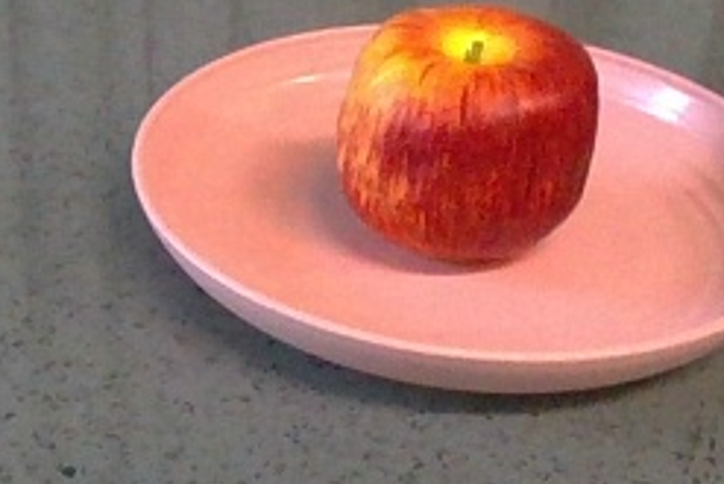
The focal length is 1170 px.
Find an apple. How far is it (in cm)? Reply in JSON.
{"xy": [467, 121], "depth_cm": 29.4}
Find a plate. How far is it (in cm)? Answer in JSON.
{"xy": [690, 236], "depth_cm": 34.3}
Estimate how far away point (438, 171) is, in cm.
29.8
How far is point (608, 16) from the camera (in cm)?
53.3
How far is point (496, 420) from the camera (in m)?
0.28
